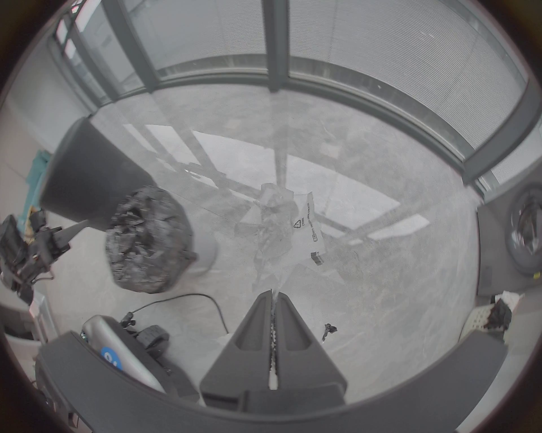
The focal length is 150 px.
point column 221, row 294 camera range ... 0.435 m
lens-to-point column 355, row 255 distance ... 0.446 m
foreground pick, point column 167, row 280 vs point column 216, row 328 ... point column 167, row 280
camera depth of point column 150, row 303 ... 0.423 m
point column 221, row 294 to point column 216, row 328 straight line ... 0.124 m
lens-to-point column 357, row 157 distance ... 0.571 m
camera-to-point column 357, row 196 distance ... 0.512 m
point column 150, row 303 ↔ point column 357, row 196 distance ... 0.919 m
